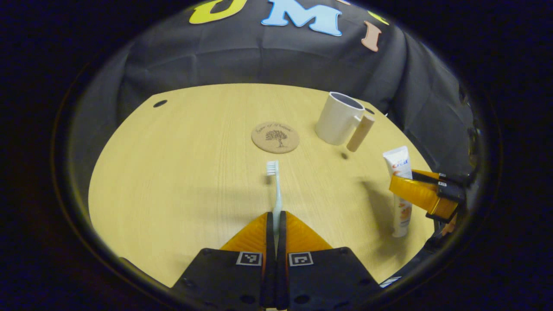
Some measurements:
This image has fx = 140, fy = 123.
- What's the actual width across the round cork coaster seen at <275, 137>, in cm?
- 9.4 centimeters
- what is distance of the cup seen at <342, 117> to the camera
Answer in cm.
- 23.3 centimeters
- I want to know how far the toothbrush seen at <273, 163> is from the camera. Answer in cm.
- 18.2 centimeters
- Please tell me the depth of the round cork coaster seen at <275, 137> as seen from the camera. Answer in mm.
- 265 millimeters
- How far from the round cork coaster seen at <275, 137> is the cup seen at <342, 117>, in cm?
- 14.1 centimeters
